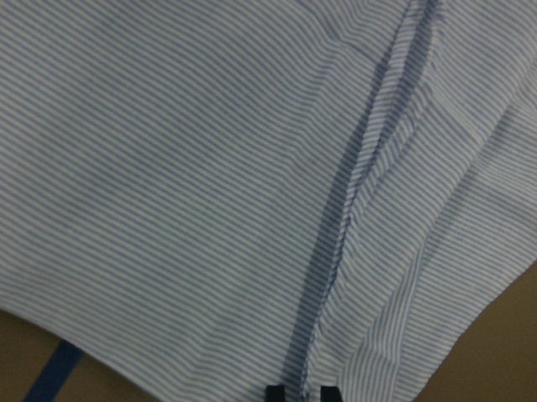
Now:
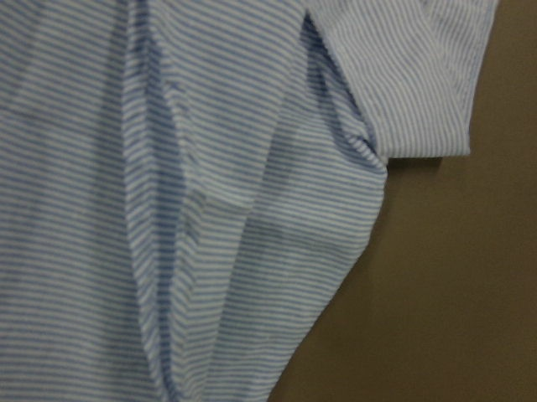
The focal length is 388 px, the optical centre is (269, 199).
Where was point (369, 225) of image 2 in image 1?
out of view
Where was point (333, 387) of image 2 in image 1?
out of view
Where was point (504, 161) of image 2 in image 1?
out of view
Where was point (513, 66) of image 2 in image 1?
out of view
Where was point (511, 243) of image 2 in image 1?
out of view
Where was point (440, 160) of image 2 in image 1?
out of view
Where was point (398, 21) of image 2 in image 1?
out of view
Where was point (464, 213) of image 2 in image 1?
out of view
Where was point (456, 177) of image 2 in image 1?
out of view
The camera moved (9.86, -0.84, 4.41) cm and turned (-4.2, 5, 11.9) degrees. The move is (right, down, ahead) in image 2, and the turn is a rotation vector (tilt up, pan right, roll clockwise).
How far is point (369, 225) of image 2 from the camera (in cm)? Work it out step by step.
Match in image 1: out of view, so can't triangulate
Depth by eye: about 16.3 cm
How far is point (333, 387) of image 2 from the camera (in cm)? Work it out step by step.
Match in image 1: out of view, so can't triangulate
Depth by eye: about 17.0 cm
